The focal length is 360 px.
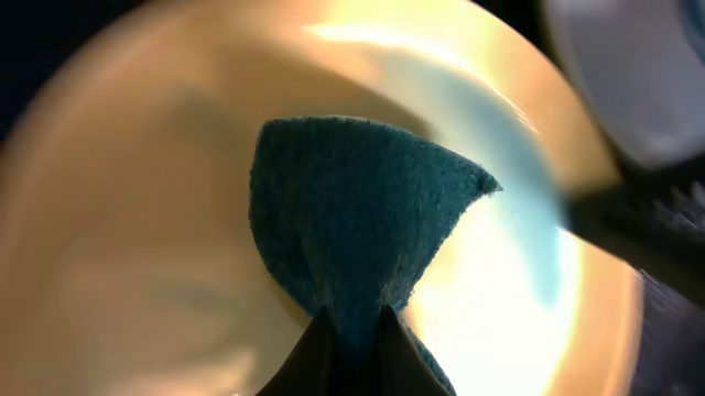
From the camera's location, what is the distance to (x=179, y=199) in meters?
0.110

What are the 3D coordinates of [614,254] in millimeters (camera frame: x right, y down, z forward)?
(86, 19, 118)

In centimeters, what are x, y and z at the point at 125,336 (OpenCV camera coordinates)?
(-6.9, 4.1, 10.6)

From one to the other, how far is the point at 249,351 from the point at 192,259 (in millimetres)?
35

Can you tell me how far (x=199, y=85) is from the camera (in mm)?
111

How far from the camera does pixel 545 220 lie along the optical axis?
0.134 meters

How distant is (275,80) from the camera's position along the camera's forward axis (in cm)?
11.5

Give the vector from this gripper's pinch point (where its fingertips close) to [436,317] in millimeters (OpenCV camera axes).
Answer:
(30, 8, 31)

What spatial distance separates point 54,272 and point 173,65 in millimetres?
70

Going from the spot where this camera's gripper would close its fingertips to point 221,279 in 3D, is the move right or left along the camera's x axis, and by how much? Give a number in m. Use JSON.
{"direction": "left", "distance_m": 0.041}

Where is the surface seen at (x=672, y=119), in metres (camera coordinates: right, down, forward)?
(0.132, -0.033, 0.147)

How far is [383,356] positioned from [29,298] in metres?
0.104

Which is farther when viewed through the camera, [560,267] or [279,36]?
[560,267]

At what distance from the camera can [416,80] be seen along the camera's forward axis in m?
0.122

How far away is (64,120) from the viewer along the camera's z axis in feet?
0.338

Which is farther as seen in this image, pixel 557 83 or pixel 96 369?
pixel 557 83

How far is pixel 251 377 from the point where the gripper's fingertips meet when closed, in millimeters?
44

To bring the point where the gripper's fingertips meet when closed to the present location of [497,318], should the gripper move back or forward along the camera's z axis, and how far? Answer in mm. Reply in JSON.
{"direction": "forward", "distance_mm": 35}

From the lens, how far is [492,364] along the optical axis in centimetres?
13.0

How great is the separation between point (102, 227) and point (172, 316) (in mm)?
34

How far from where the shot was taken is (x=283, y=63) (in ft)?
0.374

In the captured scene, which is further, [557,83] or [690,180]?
[557,83]

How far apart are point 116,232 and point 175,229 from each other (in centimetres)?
1.7

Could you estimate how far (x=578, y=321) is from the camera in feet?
0.449

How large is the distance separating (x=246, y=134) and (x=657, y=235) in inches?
5.08
